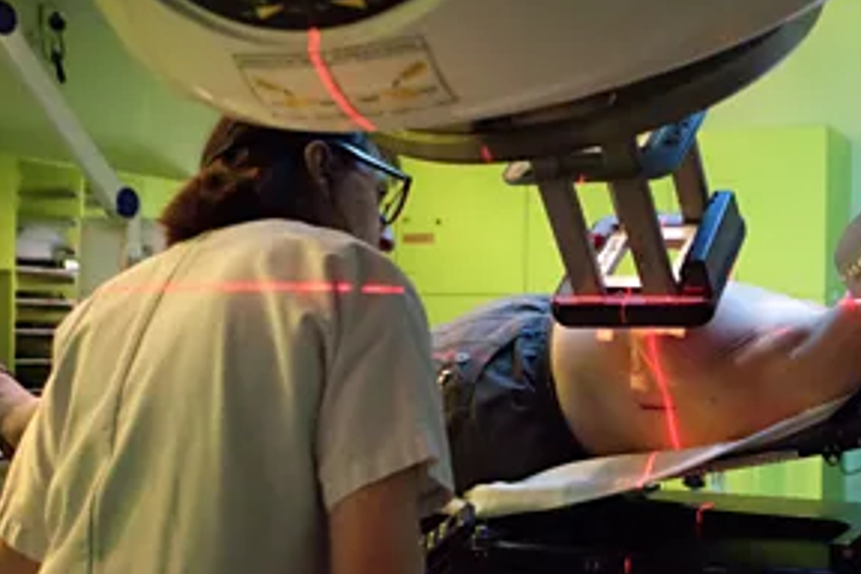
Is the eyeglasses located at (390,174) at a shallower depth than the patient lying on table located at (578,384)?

Yes

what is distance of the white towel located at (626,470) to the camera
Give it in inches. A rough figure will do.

I'd estimate 106 in.

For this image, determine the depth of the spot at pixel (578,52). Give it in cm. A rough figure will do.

It's 162 cm away.

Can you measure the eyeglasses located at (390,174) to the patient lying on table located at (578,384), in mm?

They're about 648 mm apart.

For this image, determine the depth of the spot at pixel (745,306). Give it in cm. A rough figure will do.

That's 280 cm.

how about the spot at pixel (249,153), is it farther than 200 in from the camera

No

